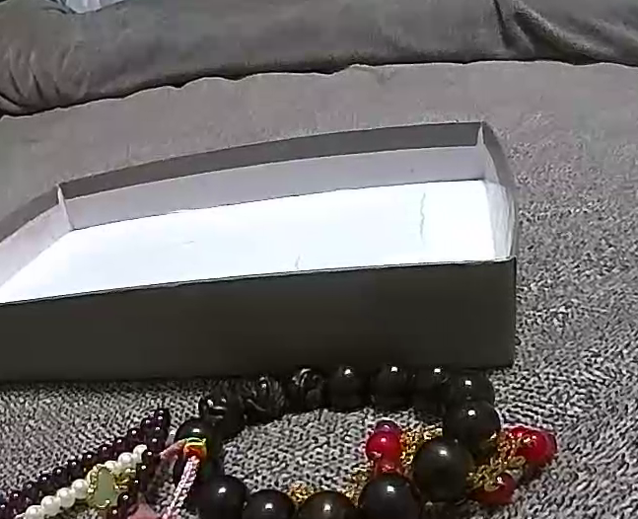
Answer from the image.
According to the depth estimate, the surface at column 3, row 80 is 1.022 metres from the camera.
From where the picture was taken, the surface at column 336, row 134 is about 0.358 metres away.
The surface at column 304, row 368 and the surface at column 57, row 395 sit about 0.100 metres from each other.
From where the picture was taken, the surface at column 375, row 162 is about 0.355 metres away.
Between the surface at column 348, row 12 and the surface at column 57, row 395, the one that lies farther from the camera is the surface at column 348, row 12.
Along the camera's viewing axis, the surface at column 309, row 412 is 0.183 metres out.
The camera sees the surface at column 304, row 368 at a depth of 0.194 metres.
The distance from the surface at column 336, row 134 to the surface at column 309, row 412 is 0.213 metres.
